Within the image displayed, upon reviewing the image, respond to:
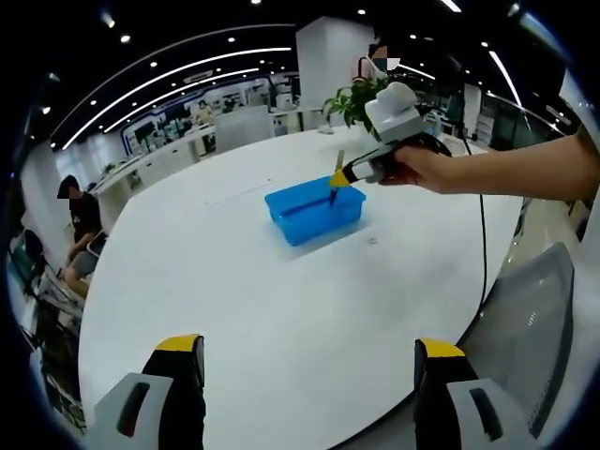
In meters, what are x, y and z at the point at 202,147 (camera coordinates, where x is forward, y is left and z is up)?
(3.093, 2.067, 1.815)

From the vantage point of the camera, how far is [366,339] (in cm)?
22.3

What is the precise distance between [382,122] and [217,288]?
1.147 ft

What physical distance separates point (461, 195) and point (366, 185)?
30.8 centimetres

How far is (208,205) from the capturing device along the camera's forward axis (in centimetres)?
49.8

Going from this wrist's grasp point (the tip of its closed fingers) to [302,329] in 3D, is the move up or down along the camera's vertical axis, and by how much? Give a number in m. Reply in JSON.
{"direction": "down", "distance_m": 0.056}

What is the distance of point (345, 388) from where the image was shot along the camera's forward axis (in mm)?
180

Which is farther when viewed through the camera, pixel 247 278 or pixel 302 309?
pixel 247 278

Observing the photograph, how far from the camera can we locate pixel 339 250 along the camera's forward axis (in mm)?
339

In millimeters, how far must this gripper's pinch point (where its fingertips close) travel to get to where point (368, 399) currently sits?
144

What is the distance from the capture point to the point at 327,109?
2.068 ft

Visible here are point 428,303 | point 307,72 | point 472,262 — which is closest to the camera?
point 428,303

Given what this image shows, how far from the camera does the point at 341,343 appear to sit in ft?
0.732

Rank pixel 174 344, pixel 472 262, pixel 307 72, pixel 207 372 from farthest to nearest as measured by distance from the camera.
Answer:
1. pixel 307 72
2. pixel 472 262
3. pixel 207 372
4. pixel 174 344

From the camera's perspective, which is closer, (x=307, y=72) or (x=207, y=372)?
(x=207, y=372)

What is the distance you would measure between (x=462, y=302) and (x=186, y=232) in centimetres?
58.8

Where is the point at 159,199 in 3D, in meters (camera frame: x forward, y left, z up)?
(0.604, 0.594, 0.169)

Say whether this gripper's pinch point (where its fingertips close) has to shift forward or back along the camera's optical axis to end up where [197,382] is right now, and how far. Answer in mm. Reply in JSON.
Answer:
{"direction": "back", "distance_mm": 57}

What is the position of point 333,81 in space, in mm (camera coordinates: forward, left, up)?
(2034, -311, 2195)

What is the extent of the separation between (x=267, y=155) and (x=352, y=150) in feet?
1.147

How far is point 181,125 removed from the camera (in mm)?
3350

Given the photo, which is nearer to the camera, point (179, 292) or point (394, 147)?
point (394, 147)

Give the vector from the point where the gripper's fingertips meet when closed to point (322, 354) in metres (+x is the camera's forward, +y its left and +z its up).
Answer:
(0.098, -0.011, -0.079)

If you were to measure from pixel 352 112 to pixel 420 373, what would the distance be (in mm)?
763

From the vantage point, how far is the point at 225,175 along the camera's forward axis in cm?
64.8

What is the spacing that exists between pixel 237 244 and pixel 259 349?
21.5 centimetres

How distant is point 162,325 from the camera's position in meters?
0.242
